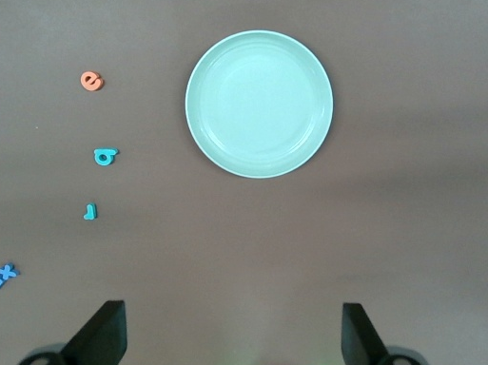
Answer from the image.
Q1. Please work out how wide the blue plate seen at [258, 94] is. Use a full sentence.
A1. The real width of the blue plate seen at [258, 94] is roughly 19.8 centimeters.

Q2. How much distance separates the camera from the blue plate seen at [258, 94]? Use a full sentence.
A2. Relative to the camera, the blue plate seen at [258, 94] sits at a depth of 51.3 centimeters.

